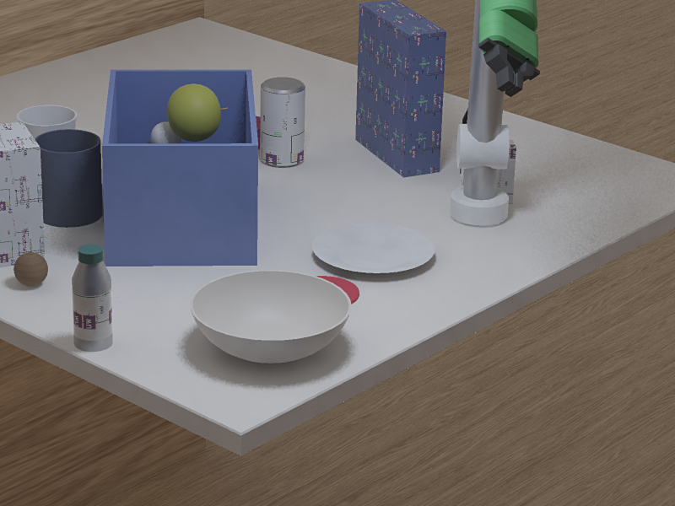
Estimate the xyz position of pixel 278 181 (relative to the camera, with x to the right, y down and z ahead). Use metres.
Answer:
(-0.087, -0.104, 2.850)

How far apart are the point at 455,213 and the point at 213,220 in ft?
1.22

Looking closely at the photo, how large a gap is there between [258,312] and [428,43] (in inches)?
22.91

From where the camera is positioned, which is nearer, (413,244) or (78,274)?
(78,274)

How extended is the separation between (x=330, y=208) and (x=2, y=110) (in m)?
0.64

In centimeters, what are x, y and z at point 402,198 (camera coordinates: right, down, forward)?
(9.3, -7.8, 280.3)

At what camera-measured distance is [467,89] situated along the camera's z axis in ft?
19.49

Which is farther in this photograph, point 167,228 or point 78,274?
point 167,228

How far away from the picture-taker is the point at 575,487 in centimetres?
383.0

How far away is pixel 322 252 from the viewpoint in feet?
8.51

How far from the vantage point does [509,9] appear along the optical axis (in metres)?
2.39

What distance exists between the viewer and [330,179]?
112.74 inches

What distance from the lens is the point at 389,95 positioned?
9.433ft

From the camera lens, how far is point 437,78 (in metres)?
2.83

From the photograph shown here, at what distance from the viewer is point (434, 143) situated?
2875 mm

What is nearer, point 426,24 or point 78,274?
point 78,274

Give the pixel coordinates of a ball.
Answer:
[30, 269]

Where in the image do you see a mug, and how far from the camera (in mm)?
(71, 177), 2651 mm

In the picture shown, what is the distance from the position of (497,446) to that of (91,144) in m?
1.52
